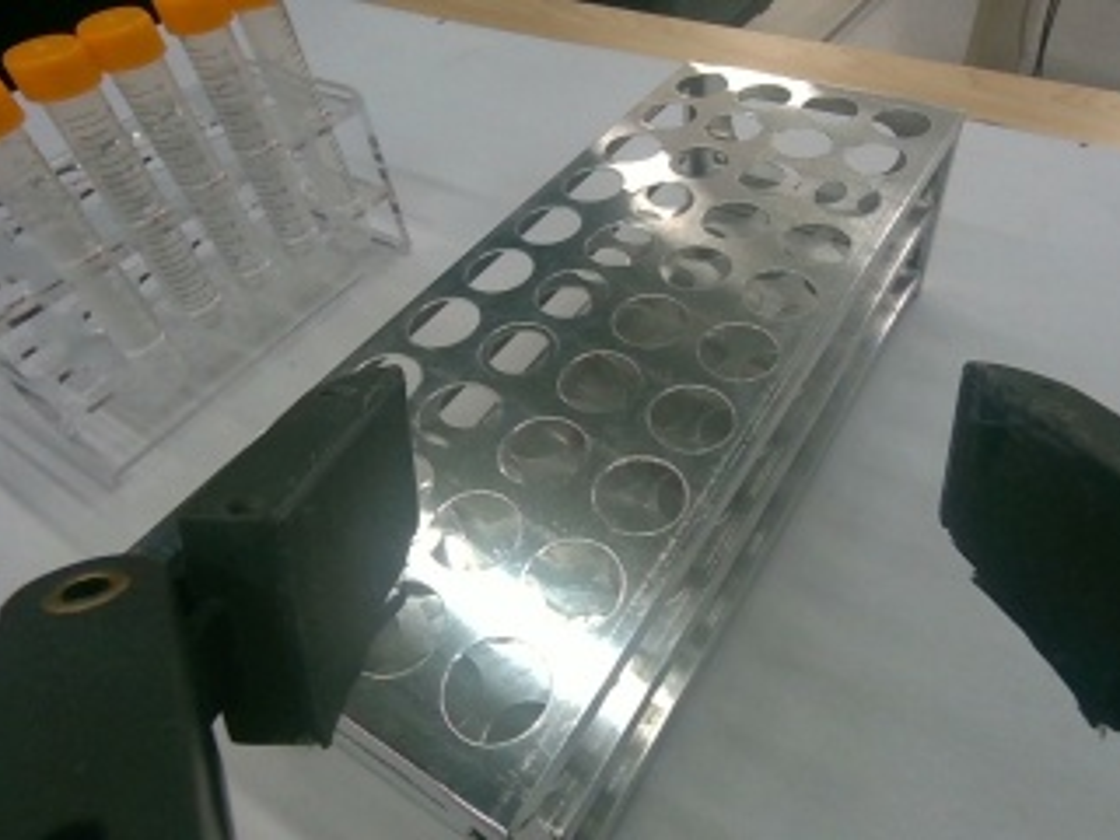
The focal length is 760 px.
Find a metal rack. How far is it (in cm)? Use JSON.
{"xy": [656, 376], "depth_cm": 17.6}
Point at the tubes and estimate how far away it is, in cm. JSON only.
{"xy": [113, 176], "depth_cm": 23.6}
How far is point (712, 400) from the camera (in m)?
0.170
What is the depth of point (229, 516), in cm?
6.8
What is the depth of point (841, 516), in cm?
23.4
